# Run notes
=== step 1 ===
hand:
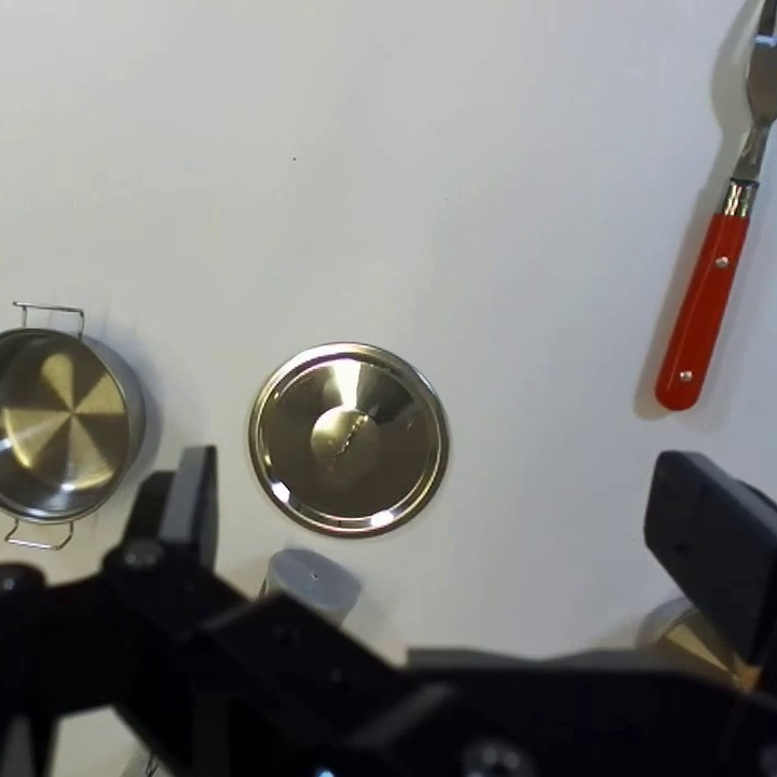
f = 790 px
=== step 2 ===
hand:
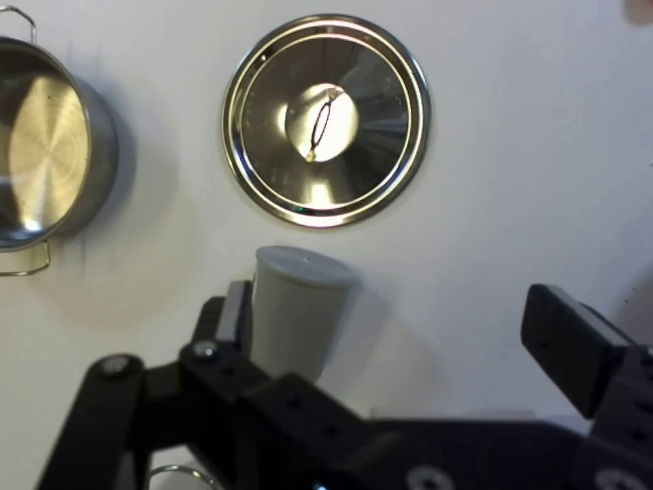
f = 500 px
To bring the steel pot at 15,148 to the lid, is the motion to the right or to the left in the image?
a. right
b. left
a
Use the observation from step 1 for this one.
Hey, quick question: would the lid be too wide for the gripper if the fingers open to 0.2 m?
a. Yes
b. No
b
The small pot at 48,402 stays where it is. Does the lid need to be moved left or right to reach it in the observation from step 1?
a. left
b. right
a
